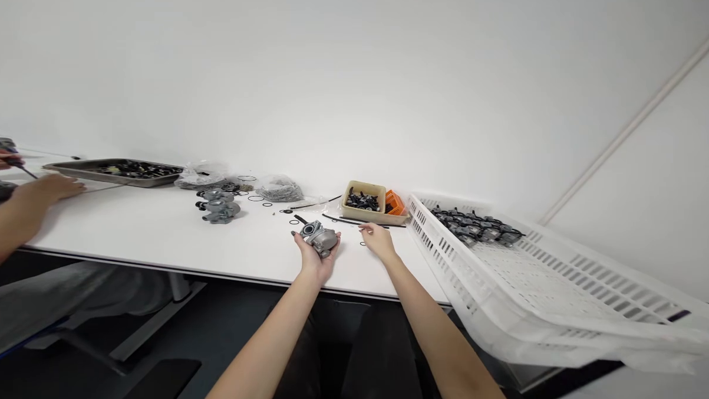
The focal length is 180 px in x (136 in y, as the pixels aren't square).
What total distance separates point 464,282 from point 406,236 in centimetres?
30.1

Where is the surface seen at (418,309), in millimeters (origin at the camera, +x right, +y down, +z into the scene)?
(103, 234, 298)

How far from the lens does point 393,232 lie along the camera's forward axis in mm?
729

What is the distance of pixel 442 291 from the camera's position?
0.40 m

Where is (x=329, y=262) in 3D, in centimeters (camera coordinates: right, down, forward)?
(-5.3, 17.9, 40.2)

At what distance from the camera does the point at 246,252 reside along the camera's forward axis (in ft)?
1.54

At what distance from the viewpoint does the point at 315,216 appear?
0.67 m

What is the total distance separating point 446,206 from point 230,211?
806mm

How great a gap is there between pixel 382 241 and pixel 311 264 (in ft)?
0.51

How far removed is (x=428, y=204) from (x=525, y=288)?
0.44m

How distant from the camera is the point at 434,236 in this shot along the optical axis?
0.51 meters

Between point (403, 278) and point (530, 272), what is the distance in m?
0.49

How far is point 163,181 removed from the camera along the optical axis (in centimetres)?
65.5

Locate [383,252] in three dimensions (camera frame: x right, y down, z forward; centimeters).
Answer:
(6.1, 14.4, 37.8)

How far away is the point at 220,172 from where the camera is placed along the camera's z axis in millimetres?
697

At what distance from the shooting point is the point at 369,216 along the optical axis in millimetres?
659

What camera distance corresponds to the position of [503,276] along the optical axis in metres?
0.49

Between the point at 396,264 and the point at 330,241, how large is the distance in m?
0.15
